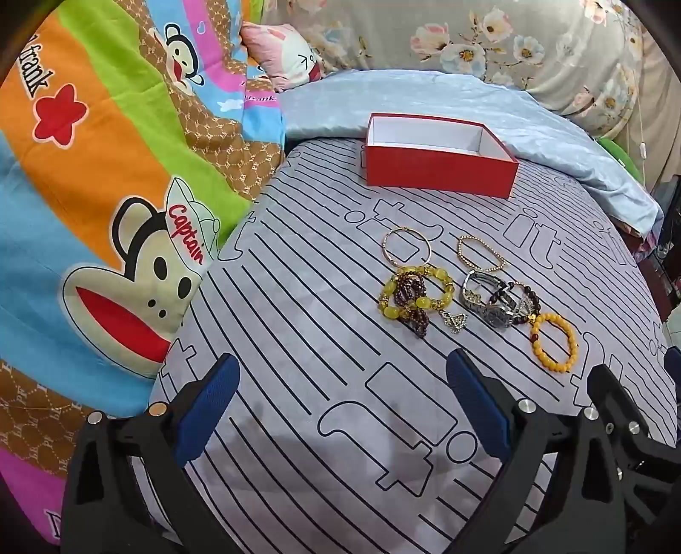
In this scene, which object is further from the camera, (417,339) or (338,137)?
(338,137)

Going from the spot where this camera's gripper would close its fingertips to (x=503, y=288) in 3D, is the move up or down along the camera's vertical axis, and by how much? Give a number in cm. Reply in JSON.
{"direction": "up", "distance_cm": 2.3}

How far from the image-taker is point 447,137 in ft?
1.444

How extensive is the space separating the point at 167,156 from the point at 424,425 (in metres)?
0.382

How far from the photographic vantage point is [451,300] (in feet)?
0.782

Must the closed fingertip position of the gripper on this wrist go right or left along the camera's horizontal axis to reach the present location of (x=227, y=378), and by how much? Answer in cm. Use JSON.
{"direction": "left", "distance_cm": 4.9}

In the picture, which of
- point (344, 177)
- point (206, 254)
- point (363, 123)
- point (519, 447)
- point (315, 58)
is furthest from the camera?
point (315, 58)

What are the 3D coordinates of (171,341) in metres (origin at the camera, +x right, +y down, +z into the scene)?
(-0.185, 0.071, 0.238)

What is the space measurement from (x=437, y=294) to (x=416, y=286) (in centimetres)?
2.5

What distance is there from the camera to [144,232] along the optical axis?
211 millimetres

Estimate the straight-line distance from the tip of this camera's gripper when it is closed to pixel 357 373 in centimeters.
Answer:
8.5

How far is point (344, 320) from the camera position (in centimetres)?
23.5

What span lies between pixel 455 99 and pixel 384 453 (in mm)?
931

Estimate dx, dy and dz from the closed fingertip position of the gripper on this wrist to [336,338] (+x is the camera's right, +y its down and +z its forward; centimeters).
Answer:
(-0.3, 1.9, 9.4)

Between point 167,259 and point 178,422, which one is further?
point 167,259

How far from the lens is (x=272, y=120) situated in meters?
0.490

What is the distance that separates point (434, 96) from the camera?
659 mm

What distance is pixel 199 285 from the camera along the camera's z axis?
0.917 feet

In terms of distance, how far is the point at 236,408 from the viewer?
0.185 meters

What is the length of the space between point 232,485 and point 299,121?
0.620 meters

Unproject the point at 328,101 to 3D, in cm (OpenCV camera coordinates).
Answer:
(-3.4, -48.1, 60.4)

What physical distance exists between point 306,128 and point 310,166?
13.4 centimetres

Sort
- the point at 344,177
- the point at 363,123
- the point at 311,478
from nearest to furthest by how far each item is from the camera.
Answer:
1. the point at 311,478
2. the point at 344,177
3. the point at 363,123

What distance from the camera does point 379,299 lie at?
243 millimetres

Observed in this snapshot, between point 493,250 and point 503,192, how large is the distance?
0.133 m

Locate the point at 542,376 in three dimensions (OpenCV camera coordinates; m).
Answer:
(0.184, 0.091, 0.173)
